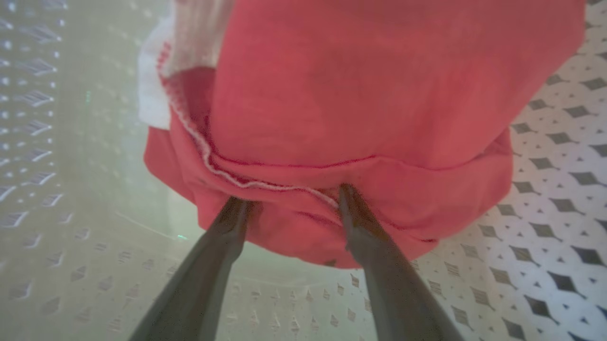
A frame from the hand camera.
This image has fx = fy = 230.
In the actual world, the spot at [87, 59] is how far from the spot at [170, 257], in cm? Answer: 11.2 cm.
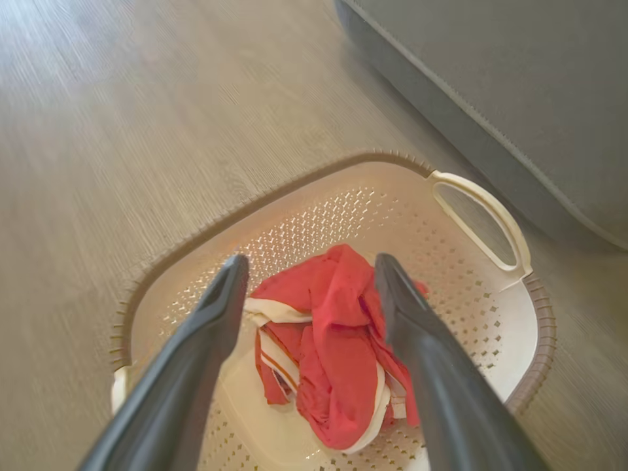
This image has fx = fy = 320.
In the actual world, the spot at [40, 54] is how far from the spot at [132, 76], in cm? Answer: 16.2 cm.
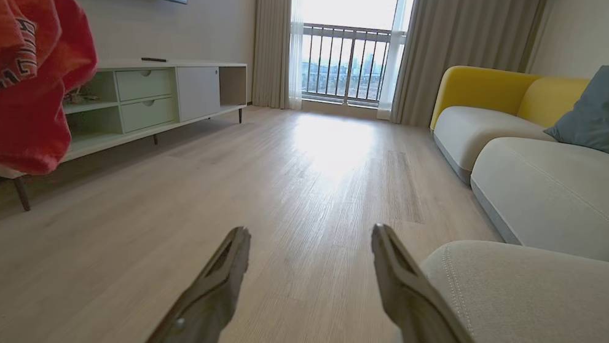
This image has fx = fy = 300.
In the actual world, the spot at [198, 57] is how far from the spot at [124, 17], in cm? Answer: 78.2 cm.
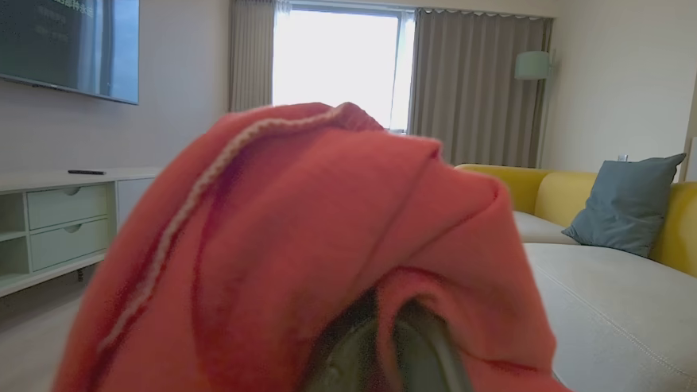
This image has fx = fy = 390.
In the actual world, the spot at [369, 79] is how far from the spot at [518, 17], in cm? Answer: 146.0 cm.
